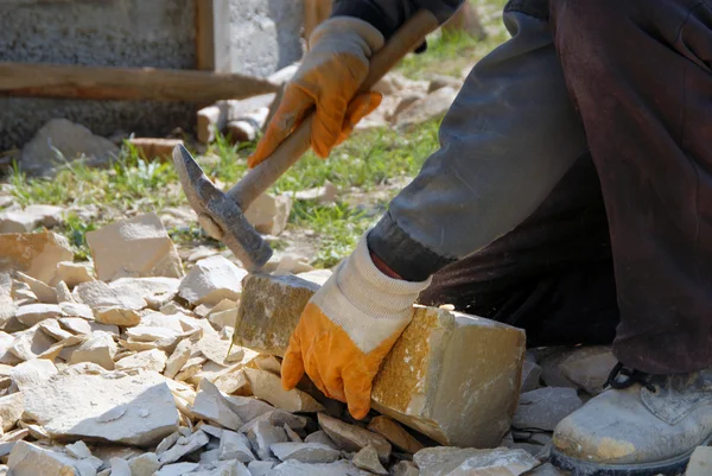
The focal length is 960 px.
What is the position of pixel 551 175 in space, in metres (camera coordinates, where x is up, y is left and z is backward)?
(0.14, -0.43, -2.12)

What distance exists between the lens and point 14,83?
4.95 metres

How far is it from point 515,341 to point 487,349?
0.09 meters

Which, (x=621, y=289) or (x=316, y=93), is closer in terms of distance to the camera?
(x=621, y=289)

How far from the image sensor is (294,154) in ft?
9.13

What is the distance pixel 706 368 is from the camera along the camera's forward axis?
6.88ft

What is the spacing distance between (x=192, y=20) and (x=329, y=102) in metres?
3.16

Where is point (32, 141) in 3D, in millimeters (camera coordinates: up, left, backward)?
(508, 1710, -5055)

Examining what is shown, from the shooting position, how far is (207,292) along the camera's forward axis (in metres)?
3.06

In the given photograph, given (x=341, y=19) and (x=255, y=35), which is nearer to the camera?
(x=341, y=19)

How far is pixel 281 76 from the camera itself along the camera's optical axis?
5.94 meters

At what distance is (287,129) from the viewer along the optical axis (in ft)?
9.15

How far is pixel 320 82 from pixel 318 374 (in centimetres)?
93

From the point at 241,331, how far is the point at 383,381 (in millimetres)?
445

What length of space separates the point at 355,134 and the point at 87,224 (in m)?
2.07

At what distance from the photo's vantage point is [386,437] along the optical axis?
2240 millimetres

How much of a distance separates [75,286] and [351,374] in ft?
4.48

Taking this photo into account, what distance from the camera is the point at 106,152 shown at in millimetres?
5117

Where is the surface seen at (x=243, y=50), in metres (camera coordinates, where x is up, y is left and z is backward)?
(1.17, 0.70, -5.95)

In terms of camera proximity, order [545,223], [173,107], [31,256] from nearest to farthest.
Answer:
[545,223]
[31,256]
[173,107]

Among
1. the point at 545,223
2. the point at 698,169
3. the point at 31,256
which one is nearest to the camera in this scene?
the point at 698,169

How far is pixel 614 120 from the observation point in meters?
1.96

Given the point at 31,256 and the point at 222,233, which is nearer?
the point at 222,233
